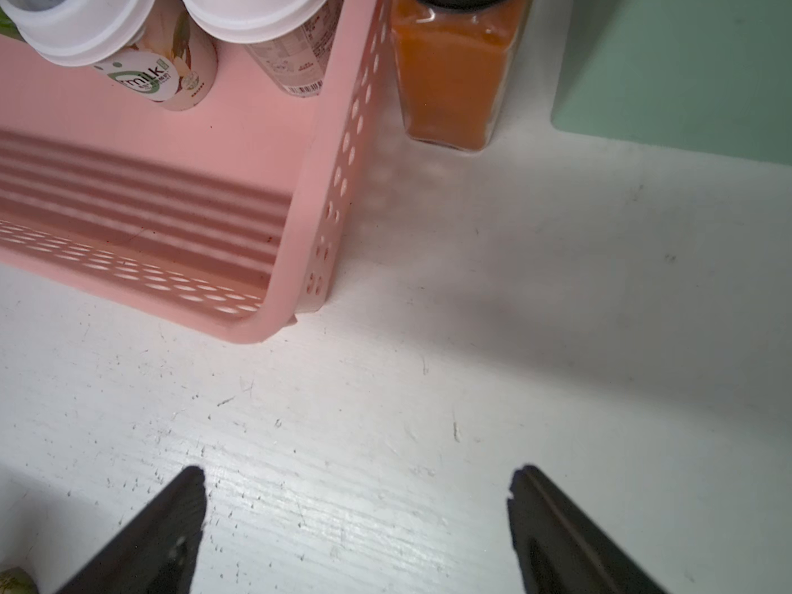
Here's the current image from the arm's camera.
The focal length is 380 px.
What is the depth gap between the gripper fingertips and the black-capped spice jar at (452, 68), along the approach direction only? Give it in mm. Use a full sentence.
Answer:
Only counting the approach direction, the black-capped spice jar at (452, 68) is forward of the fingertip plane by 86 millimetres.
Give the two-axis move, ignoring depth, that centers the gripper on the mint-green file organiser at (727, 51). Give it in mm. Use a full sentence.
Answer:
To center the mint-green file organiser at (727, 51) on the tool axis, the gripper moves 117 millimetres right and 92 millimetres up.
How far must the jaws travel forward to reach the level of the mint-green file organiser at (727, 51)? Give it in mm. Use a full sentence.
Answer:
The remaining forward travel before the fingers are even with the mint-green file organiser at (727, 51) is 74 millimetres.
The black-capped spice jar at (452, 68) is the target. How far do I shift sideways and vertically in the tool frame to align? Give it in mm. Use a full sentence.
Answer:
The in-plane displacement from the gripper axis to the black-capped spice jar at (452, 68) amounts to 33 millimetres right and 87 millimetres up.
